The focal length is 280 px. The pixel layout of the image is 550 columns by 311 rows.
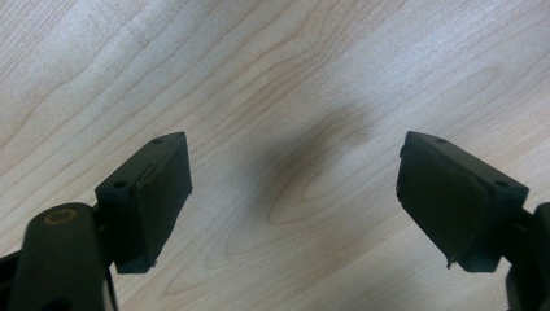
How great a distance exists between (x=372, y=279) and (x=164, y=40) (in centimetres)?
15.9

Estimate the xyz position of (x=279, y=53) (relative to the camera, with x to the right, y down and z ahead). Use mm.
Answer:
(2, -44, 121)

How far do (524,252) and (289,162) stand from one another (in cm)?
8.9

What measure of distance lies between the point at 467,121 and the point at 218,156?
11.7 centimetres

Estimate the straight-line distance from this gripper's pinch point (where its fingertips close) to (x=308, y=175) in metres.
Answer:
0.03

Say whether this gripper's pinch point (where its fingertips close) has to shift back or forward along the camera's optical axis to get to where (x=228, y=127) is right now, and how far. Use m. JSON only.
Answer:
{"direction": "forward", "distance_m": 0.020}

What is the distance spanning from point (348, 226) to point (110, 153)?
0.406 ft

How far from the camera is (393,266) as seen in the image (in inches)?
5.98

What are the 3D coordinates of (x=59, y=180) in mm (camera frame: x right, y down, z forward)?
(-109, 13, 141)

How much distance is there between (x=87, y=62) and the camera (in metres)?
0.12

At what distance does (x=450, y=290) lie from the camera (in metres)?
0.16

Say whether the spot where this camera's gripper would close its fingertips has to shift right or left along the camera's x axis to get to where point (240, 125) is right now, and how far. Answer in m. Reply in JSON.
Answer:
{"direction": "left", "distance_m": 0.026}

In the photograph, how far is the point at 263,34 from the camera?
0.12 meters

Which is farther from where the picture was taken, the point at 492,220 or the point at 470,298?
the point at 470,298

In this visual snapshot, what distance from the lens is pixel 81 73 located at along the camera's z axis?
0.12m

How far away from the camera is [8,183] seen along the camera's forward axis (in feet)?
0.47

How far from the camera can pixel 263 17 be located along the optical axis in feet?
0.39

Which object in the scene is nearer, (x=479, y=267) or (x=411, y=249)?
(x=479, y=267)

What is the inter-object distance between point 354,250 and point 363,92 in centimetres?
8.2

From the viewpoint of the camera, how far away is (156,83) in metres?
0.13

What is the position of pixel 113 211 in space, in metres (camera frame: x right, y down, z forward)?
(-0.041, 0.014, 0.070)

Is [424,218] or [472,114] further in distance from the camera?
[472,114]

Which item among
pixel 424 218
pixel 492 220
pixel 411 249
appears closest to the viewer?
pixel 492 220

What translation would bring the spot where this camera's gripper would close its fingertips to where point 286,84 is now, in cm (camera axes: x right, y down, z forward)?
(-0.5, -3.3, 1.3)

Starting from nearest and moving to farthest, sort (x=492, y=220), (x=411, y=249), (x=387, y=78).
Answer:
(x=492, y=220) → (x=387, y=78) → (x=411, y=249)

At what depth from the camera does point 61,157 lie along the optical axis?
13.7 centimetres

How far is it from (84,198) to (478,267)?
0.549ft
